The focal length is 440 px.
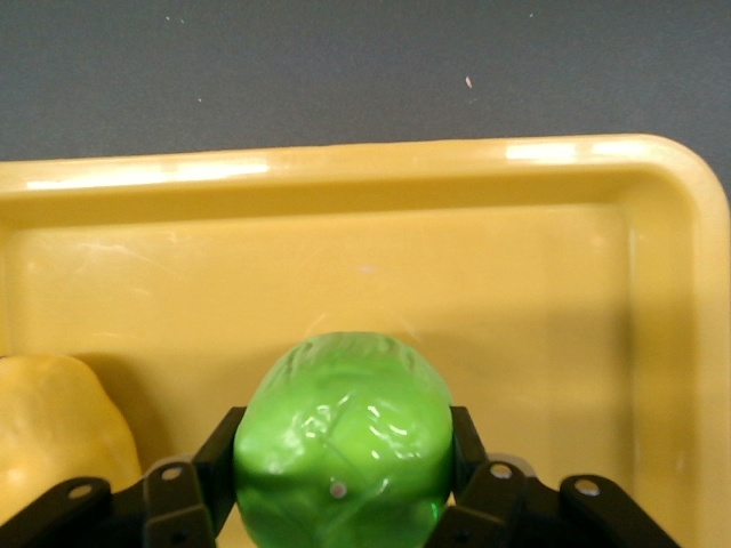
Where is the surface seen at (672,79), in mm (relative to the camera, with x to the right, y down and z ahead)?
(137, -89, 197)

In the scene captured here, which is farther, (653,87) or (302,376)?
(653,87)

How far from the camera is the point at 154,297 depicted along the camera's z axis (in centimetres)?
19.6

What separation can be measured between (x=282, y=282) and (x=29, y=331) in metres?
0.12

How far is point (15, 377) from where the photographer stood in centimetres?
15.8

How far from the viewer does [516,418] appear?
7.95 inches

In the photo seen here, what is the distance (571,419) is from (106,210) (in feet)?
0.74

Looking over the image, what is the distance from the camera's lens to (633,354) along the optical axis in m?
0.20

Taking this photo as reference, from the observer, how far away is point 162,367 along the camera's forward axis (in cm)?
19.8

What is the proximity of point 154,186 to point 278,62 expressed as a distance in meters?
0.08

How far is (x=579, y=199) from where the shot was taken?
19.5cm

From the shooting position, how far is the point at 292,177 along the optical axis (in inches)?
6.80

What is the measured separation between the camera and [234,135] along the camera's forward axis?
195 mm

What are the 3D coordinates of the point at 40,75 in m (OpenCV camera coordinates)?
(-0.144, -0.088, 0.192)

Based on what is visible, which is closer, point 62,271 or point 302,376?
point 302,376

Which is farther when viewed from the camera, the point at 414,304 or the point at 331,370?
the point at 414,304

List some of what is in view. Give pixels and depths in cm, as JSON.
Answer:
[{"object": "green apple", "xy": [343, 441], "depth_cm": 11.8}, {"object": "yellow tray", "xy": [536, 297], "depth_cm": 19.9}]

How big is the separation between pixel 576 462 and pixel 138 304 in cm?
21.2
